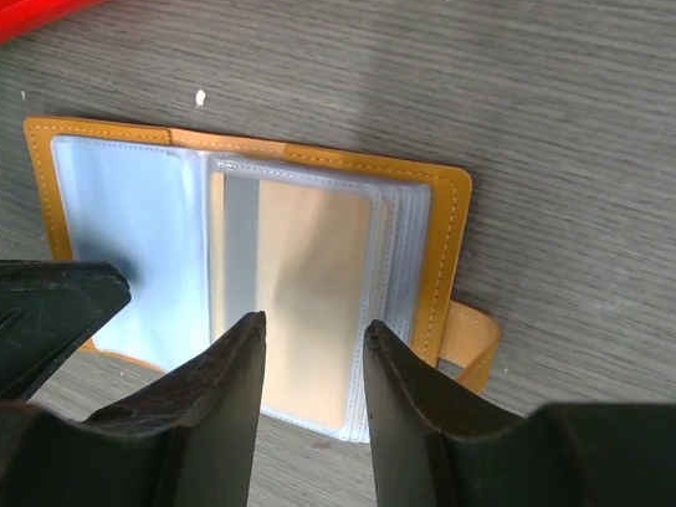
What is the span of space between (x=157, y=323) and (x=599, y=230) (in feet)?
0.52

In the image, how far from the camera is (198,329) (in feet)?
0.61

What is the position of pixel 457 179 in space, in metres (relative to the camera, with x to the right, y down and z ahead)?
(0.034, -0.021, 0.138)

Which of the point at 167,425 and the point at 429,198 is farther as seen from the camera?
the point at 429,198

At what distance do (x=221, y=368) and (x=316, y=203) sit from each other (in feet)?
0.21

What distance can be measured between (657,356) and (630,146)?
0.06m

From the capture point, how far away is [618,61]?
0.395ft

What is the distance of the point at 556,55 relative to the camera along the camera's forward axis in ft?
0.41

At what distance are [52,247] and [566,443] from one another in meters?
0.22

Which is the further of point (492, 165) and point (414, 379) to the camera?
point (492, 165)

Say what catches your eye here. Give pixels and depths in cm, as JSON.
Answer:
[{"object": "cream credit card", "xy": [312, 307], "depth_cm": 15.9}]

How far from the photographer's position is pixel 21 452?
0.03 meters

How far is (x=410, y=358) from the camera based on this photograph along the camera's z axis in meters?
0.11

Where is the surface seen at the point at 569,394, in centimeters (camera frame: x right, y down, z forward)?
(7.3, 4.4, 15.3)

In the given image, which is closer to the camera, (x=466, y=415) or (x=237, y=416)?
(x=466, y=415)

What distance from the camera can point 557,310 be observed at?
14.5 cm

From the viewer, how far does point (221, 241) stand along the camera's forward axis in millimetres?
164

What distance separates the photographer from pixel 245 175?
15.2cm
